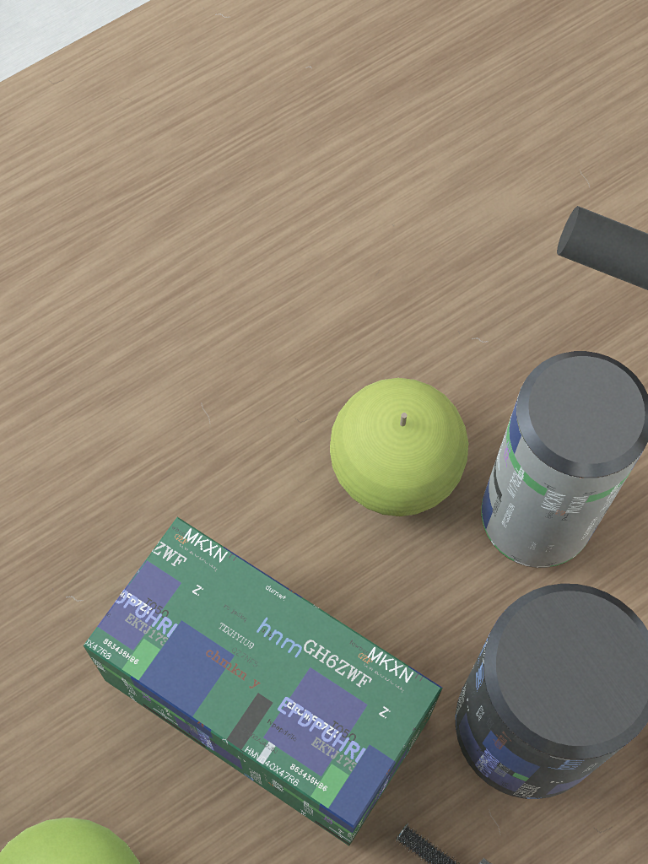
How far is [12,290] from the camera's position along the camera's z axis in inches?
28.86

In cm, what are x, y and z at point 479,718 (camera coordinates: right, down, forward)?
(6.1, 11.3, 57.8)

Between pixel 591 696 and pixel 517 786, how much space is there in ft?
0.308

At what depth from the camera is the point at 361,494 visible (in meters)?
0.658

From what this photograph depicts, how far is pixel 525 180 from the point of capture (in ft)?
2.490

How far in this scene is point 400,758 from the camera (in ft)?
1.991

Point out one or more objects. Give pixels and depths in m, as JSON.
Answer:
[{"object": "box", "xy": [262, 679], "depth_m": 0.592}]

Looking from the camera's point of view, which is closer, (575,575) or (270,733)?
(270,733)

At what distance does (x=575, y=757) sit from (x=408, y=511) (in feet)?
0.527

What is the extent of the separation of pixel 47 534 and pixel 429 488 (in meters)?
0.181

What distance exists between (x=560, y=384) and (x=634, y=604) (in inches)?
6.04

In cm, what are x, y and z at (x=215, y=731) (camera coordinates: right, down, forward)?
(-4.3, 11.9, 58.4)

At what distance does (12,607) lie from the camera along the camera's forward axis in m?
0.675

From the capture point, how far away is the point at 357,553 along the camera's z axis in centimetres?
68.6

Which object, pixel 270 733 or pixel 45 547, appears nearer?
pixel 270 733

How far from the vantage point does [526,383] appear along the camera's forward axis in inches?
22.64

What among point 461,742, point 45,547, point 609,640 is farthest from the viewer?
point 45,547

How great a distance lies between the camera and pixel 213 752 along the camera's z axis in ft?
2.115
